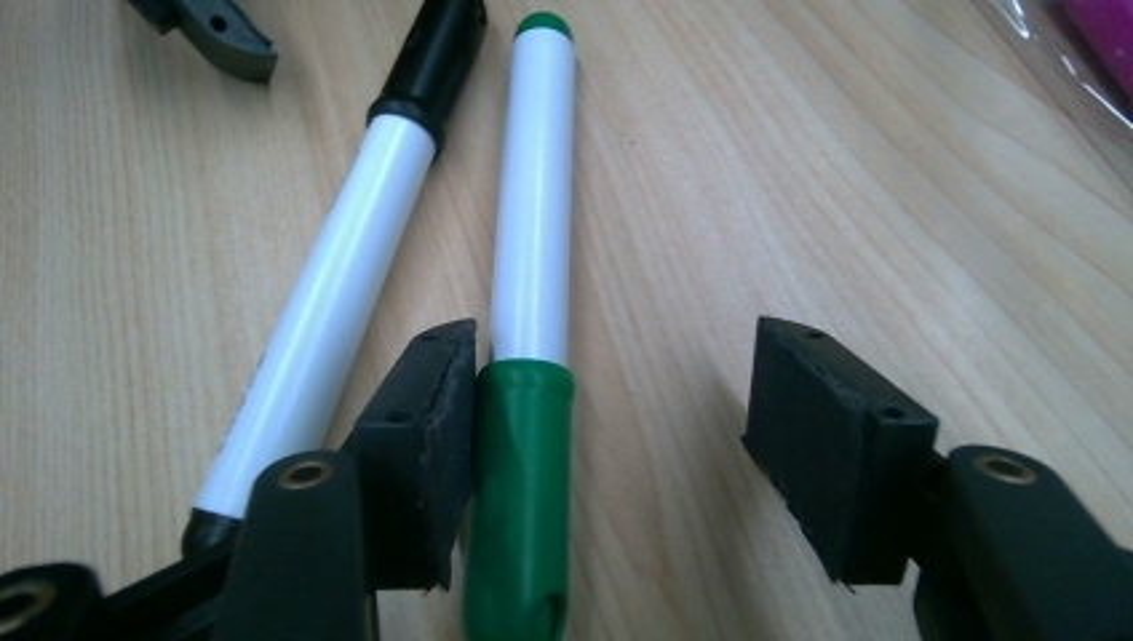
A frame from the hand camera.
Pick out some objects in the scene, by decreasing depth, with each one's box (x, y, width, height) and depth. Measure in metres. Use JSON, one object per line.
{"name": "black plastic part", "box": [366, 0, 120, 155], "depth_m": 0.129}
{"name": "black marker", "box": [182, 0, 304, 553], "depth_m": 0.097}
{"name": "black plastic part", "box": [182, 507, 58, 49], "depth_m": 0.089}
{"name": "green marker", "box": [465, 13, 110, 628], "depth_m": 0.082}
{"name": "black plastic part", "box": [743, 318, 195, 267], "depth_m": 0.075}
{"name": "black plastic part", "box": [342, 320, 134, 270], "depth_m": 0.070}
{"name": "black plastic part", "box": [214, 451, 163, 190], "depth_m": 0.056}
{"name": "black plastic part", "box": [943, 446, 190, 195], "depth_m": 0.055}

